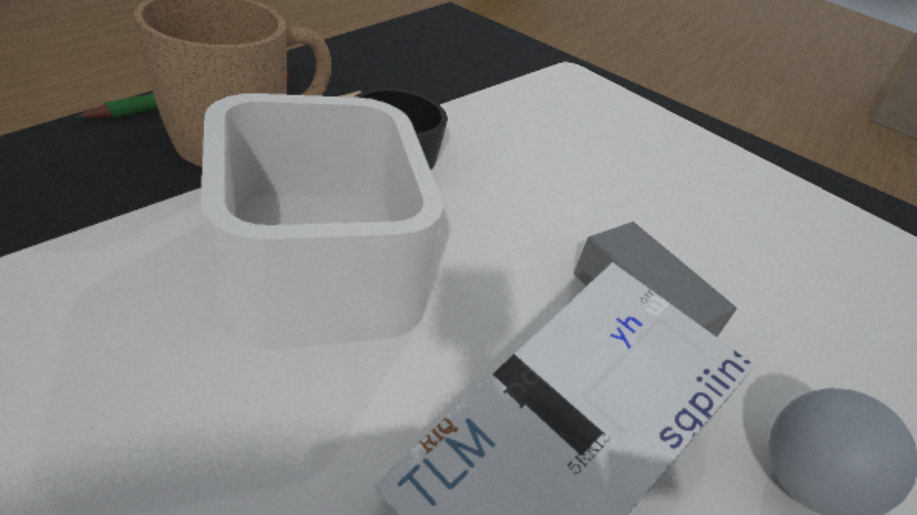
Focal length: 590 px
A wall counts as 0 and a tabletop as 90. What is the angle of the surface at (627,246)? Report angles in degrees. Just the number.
90

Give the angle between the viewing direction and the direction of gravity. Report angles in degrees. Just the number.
50

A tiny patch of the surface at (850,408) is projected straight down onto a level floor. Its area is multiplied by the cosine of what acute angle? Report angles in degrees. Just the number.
22

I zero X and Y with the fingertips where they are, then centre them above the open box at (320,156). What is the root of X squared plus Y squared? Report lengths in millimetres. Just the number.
215

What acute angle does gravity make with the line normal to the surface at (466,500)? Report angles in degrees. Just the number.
21

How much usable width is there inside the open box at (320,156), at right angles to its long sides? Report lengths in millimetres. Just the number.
83

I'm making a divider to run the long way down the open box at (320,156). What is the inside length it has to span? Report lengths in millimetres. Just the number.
101

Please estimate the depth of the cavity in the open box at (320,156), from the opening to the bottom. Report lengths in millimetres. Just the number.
58

